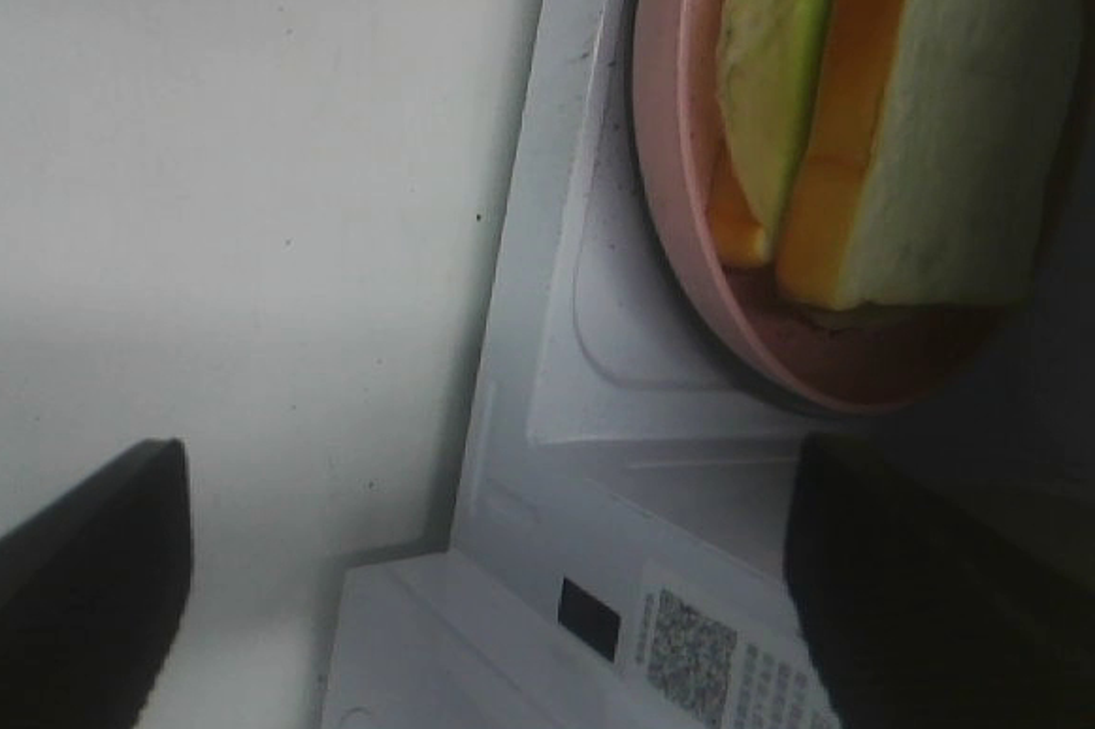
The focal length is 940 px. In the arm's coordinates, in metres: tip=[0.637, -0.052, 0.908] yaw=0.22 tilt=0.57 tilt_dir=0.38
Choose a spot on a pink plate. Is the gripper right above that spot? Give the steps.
Pink plate: pixel (871, 368)
Spot straight below the gripper: (157, 241)
Gap right in the image ~ 0.200 m
Gap up in the image ~ -0.052 m
Image right, in the arm's axes = (cos(yaw), sin(yaw)) = (cos(0.22), sin(0.22)) = (0.976, 0.218)
Image up, in the arm's axes = (-sin(yaw), cos(yaw)) = (-0.218, 0.976)
Move = gap right * image right + gap up * image up = 0.200 * (0.976, 0.218) + (-0.052) * (-0.218, 0.976) = (0.207, -0.007) m
Target = tip + move = (0.637, -0.052) + (0.207, -0.007) = (0.844, -0.059) m
Length of the move = sqrt(0.207**2 + (-0.007)**2) = 0.207 m
Lined up (within 0.02 m)? 0.207 >= 0.02, so no
